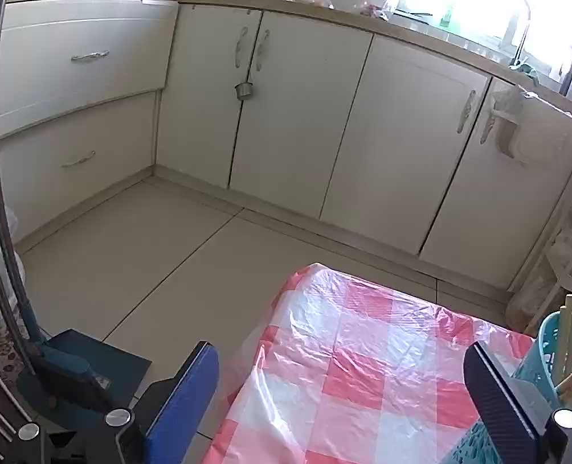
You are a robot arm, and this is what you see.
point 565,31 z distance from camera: 100.6 cm
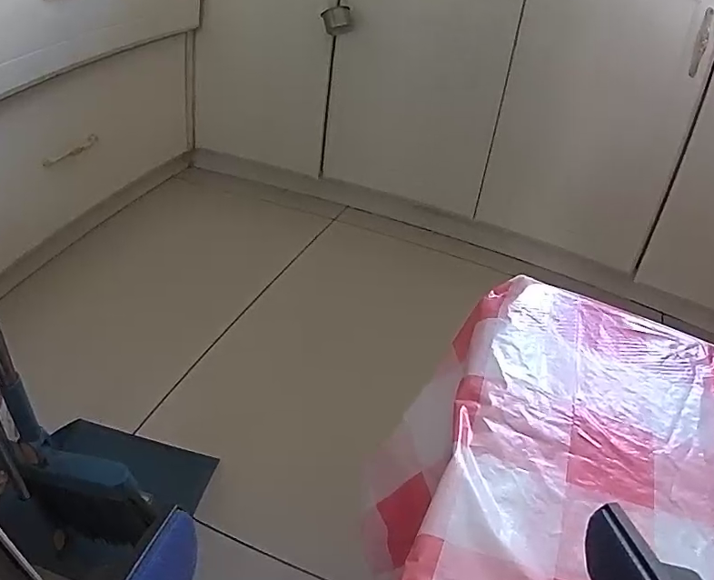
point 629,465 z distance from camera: 27.0 cm
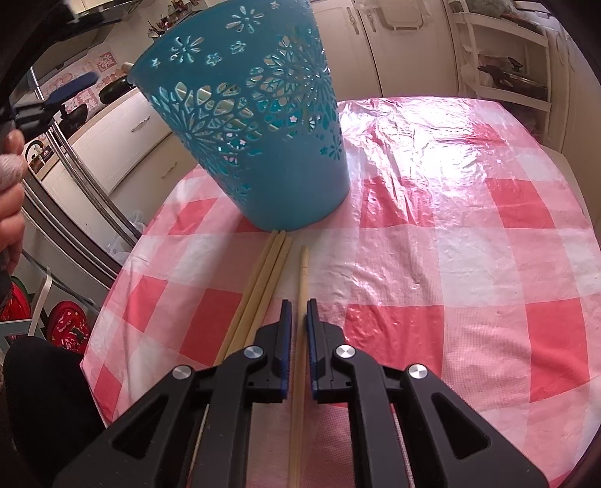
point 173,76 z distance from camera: 7.5 cm
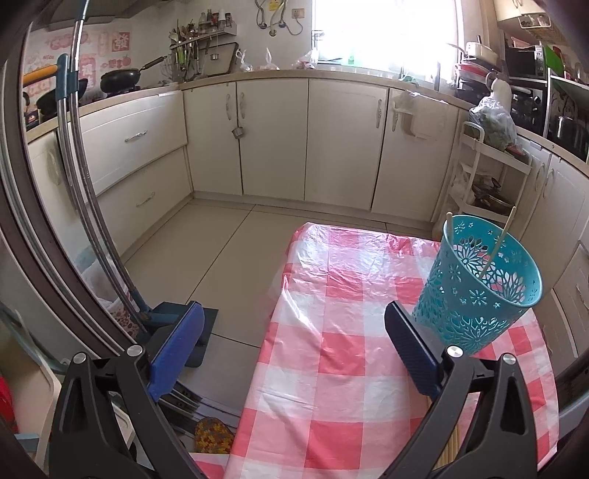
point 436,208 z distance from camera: 104.2 cm
